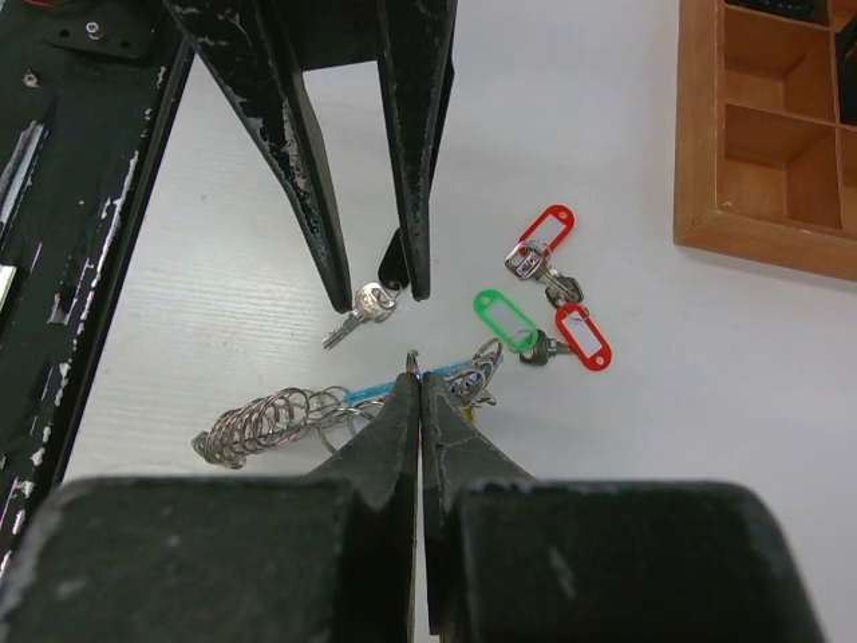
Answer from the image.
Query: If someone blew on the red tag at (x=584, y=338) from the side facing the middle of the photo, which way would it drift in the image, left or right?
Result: Right
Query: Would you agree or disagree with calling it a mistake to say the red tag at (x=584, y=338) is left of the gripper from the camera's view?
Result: Agree
